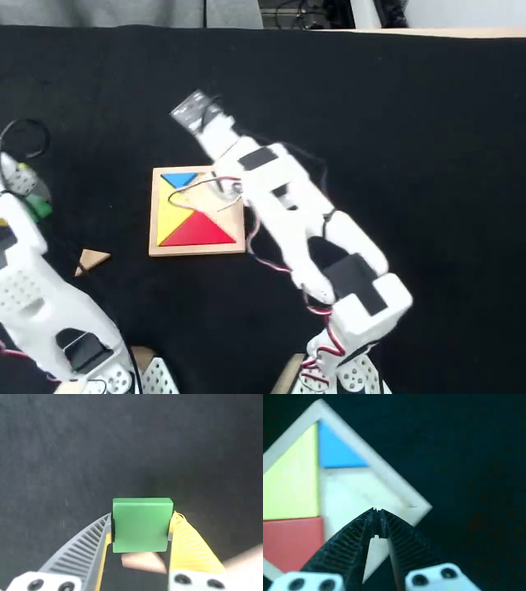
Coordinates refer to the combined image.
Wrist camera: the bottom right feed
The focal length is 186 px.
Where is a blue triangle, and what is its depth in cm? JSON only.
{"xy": [335, 449], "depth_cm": 14.5}
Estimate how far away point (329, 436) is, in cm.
14.5
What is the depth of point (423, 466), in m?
0.156
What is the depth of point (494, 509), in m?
0.166
